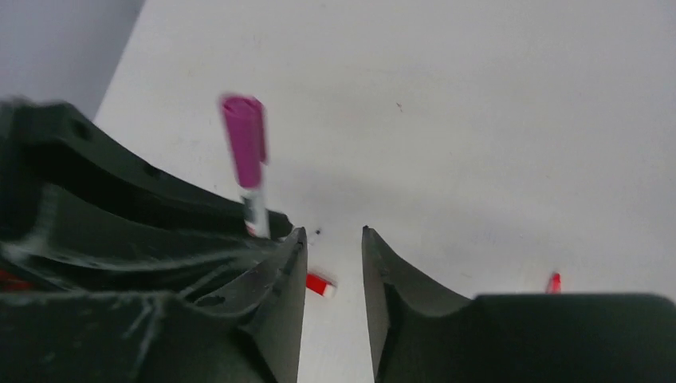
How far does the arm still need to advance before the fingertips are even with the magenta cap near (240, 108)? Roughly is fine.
approximately 8mm
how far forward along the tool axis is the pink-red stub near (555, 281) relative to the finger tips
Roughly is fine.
approximately 34mm
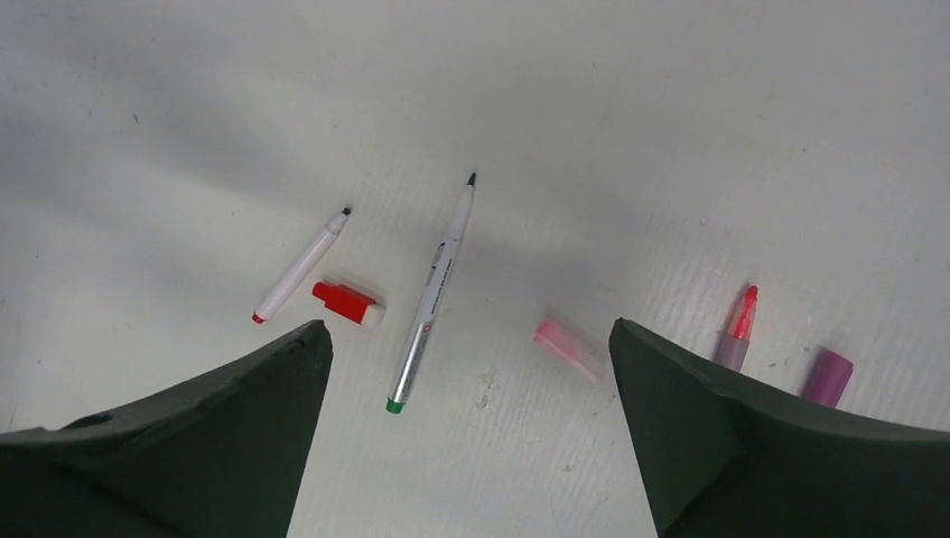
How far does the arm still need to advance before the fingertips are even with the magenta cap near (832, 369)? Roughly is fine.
approximately 24mm
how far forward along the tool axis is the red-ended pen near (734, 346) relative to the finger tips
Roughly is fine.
approximately 35mm
